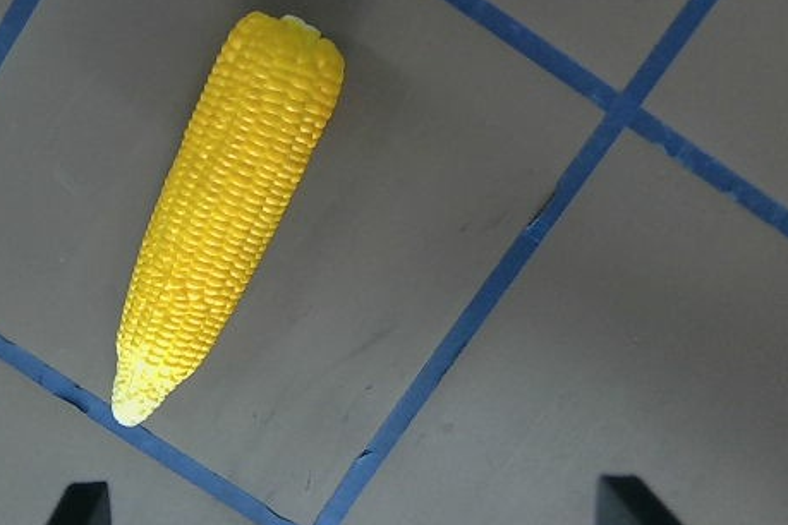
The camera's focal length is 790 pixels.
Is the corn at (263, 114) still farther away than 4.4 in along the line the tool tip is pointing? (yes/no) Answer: Yes
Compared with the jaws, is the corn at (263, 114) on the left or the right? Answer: Left
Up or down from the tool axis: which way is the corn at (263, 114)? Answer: Up
